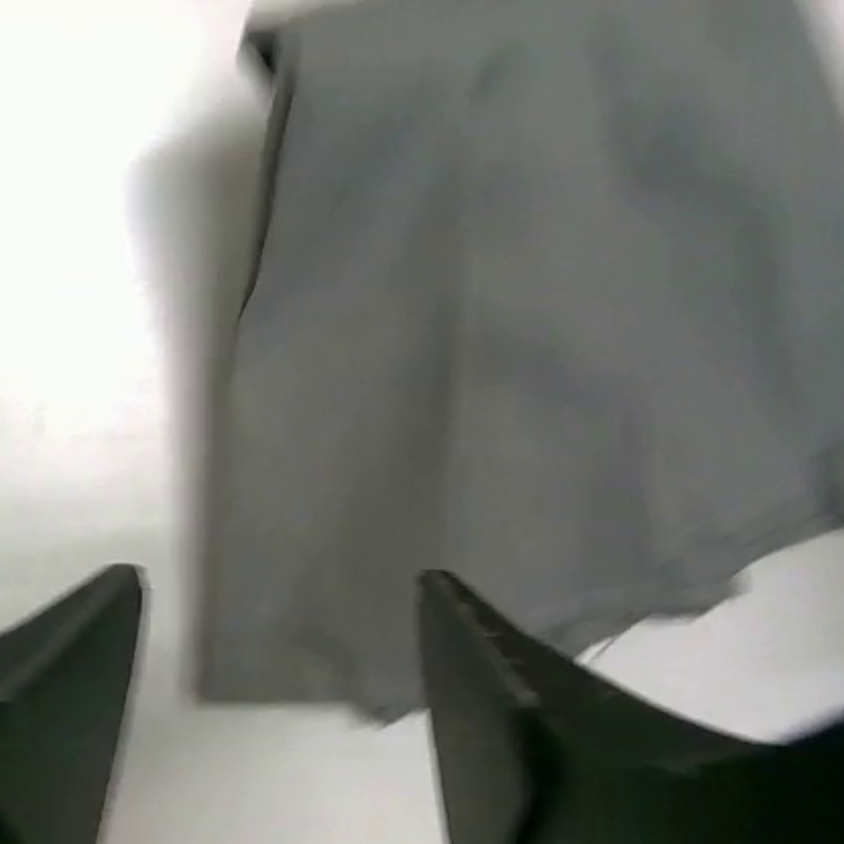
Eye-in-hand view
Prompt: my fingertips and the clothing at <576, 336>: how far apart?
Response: 16.4 centimetres

